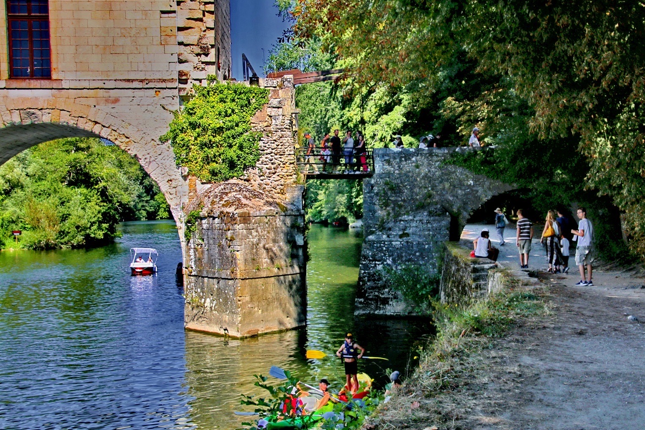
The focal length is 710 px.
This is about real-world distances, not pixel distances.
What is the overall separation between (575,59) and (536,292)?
12.1 feet

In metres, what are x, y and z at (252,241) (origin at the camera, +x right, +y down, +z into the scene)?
(-1.66, 0.63, 16.76)

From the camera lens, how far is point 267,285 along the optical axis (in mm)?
17007

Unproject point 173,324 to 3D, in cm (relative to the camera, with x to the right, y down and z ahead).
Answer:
(-388, 285, 1861)

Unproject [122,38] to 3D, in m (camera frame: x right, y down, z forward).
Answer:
(-4.67, -4.14, 16.60)

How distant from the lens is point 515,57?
11452 mm

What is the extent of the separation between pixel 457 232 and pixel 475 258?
5832 mm

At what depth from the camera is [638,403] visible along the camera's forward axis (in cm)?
525

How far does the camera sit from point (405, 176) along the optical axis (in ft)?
66.1

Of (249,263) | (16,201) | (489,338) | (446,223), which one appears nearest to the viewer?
(489,338)

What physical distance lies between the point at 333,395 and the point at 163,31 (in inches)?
416

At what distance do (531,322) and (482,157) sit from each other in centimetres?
1185

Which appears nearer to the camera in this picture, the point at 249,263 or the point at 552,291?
the point at 552,291

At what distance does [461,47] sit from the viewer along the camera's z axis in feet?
51.9

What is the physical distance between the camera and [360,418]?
20.4 feet

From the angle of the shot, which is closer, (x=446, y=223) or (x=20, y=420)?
(x=20, y=420)

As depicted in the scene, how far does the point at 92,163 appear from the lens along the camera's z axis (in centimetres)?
4503

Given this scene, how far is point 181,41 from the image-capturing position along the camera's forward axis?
16747 millimetres

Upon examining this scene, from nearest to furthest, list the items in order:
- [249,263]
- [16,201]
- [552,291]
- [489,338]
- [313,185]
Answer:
[489,338] → [552,291] → [249,263] → [16,201] → [313,185]

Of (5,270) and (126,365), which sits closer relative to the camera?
(126,365)

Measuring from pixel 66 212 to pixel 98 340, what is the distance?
27.1m

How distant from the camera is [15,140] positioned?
61.5 ft

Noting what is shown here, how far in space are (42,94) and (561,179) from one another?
12454 millimetres
